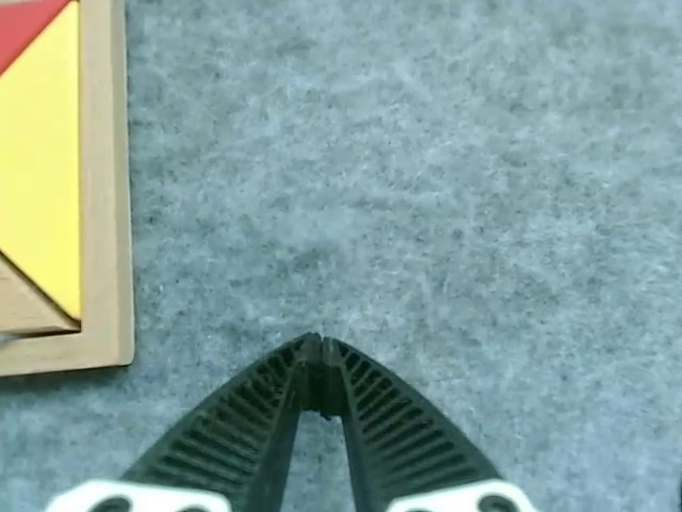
How far off is the spot at pixel <273, 106> from whoever took this picture? Answer: ~5.7 inches
How far away does the spot at pixel <553, 478> sit from the point where this was shot? Answer: ~4.9 inches
Along the viewing direction, how far away is the spot at pixel <422, 219>? Answer: ~5.4 inches
